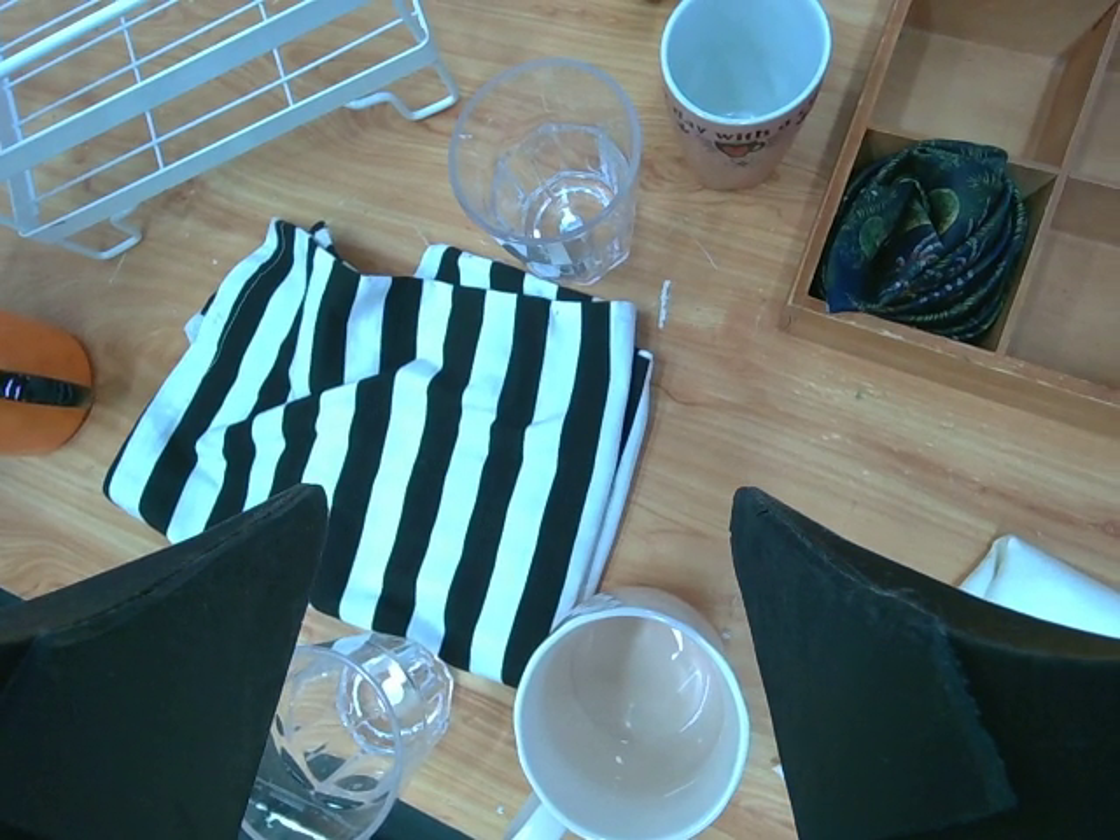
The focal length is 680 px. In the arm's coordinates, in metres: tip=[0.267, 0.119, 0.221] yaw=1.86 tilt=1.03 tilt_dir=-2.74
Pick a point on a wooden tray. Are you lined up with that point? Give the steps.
Wooden tray: at (1012, 74)
Where the gripper would land, going straight down: (615, 514)
Gap right in the image ≈ 0.203 m
Gap up in the image ≈ 0.215 m
Image right, in the arm's axes = (cos(yaw), sin(yaw)) = (cos(1.86), sin(1.86)) = (-0.285, 0.958)
Image up, in the arm's axes = (-sin(yaw), cos(yaw)) = (-0.958, -0.285)
Move = gap right × image right + gap up × image up = 0.203 × (-0.285, 0.958) + 0.215 × (-0.958, -0.285) = (-0.264, 0.133) m
Goal = tip + move = (0.267, 0.119) + (-0.264, 0.133) = (0.003, 0.252) m
Length of the move = √((-0.264)² + 0.133²) = 0.296 m
Lined up (within 0.02 m)? 0.296 ≥ 0.02, so no
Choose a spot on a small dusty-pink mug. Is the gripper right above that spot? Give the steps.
Small dusty-pink mug: at (744, 62)
Where the gripper would land, going straight down: (615, 514)
Gap right in the image ≈ 0.070 m
Gap up in the image ≈ 0.214 m
Image right, in the arm's axes = (cos(yaw), sin(yaw)) = (cos(1.86), sin(1.86)) = (-0.285, 0.958)
Image up, in the arm's axes = (-sin(yaw), cos(yaw)) = (-0.958, -0.285)
Move = gap right × image right + gap up × image up = 0.070 × (-0.285, 0.958) + 0.214 × (-0.958, -0.285) = (-0.225, 0.006) m
Goal = tip + move = (0.267, 0.119) + (-0.225, 0.006) = (0.042, 0.125) m
Length of the move = √((-0.225)² + 0.006²) = 0.225 m
Lined up (within 0.02 m)? 0.225 ≥ 0.02, so no
